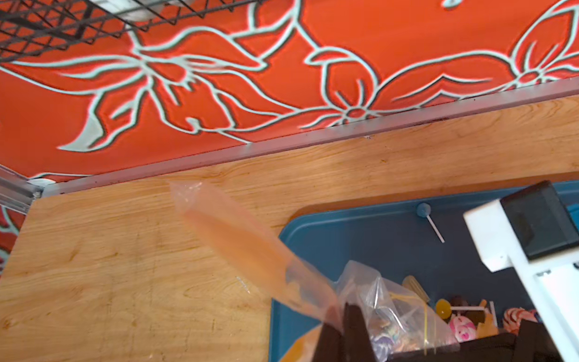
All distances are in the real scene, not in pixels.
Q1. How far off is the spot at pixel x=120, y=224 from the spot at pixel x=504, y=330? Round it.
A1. ~45 centimeters

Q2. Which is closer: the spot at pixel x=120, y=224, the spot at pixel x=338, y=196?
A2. the spot at pixel x=338, y=196

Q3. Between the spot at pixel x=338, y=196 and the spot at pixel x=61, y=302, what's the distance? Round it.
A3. ~34 centimeters

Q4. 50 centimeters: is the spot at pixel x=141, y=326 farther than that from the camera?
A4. nope

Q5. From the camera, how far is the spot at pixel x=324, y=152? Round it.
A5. ~40 centimeters

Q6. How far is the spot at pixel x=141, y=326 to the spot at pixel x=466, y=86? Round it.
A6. ~46 centimeters

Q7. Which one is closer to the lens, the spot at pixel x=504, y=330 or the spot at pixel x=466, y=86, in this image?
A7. the spot at pixel x=504, y=330

